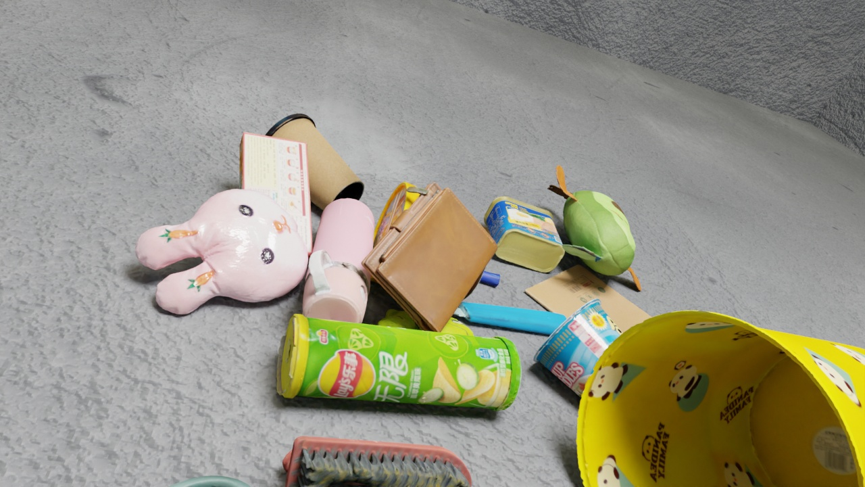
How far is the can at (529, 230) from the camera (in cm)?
87.5
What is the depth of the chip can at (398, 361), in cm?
56.8
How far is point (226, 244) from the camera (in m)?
0.585
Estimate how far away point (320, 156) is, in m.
0.767
